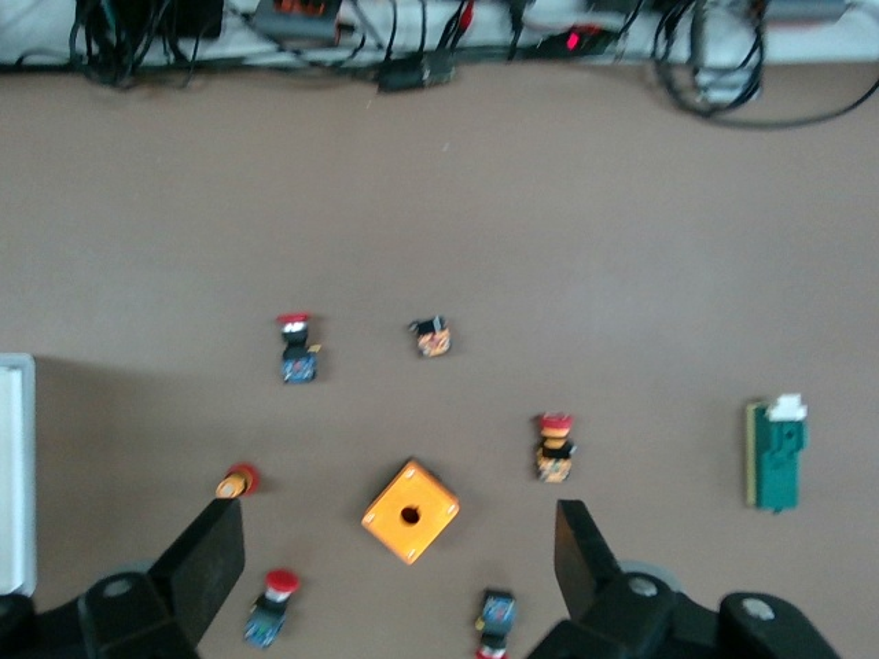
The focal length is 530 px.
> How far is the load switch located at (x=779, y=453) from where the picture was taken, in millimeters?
599 millimeters.
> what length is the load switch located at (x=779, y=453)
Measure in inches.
5.2 inches.
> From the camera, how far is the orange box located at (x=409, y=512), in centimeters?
57.6 centimeters.
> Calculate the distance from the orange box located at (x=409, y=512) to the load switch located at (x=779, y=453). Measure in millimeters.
422 millimeters.
